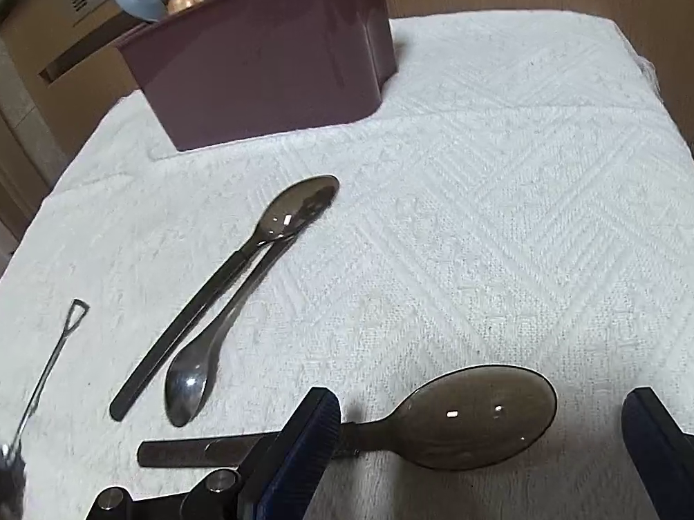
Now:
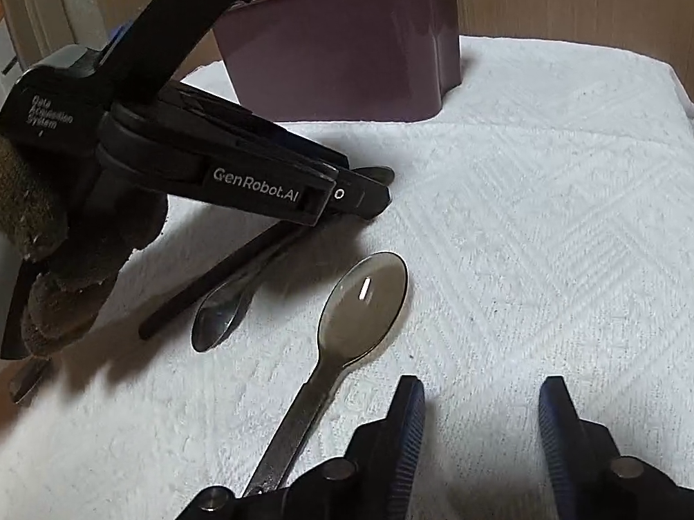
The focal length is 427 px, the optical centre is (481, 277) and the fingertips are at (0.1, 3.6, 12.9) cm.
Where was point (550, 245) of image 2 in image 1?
[532, 242]
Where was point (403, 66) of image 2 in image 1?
[334, 63]
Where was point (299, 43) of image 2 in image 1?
[219, 56]
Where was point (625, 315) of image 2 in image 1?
[629, 308]
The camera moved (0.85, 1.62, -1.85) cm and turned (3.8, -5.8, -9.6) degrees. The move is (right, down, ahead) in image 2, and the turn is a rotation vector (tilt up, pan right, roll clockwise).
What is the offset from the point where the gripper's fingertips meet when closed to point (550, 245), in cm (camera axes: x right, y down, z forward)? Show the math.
In image 1: (532, 242)
Lens distortion: small
Without the rotation = (532, 242) rotated by (-3.8, 5.8, 9.6) degrees = (579, 283)
Shift in y = 283 − 245 = 38 px
Pixels from centre = 283 − 277 = 6 px
Depth = (focal length × move down − pixels from centre × move ahead) ÷ shift = (427 × 1.62 − 6 × (-1.85)) ÷ 38 = (691.74 − (-11.1)) ÷ 38 = 702.84 ÷ 38 = 18.5 cm
Right of the camera = (x − centre x) × depth ÷ focal length = (550 − 481) × 18.5 ÷ 427 = 3.0 cm
Down from the camera = (y − centre y) × depth ÷ focal length = (245 − 277) × 18.5 ÷ 427 = -1.4 cm
Offset = (right, down, depth) − fingertips = (3.0, -1.4, 18.5) − (0.1, 3.6, 12.9) = (2.9, -5.0, 5.6) cm
Between the fingers? no
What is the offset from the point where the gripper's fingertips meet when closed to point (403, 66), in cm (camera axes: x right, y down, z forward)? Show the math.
In image 1: (334, 63)
Lens distortion: too large to triangulate
Estimated depth ≈ 24.0 cm
Right of the camera ≈ -4.9 cm
Down from the camera ≈ -13.1 cm
Offset = (right, down, depth) − fingertips = (-4.9, -13.1, 24.0) − (0.1, 3.6, 12.9) = (-5.0, -16.7, 11.1) cm
Between the fingers? no
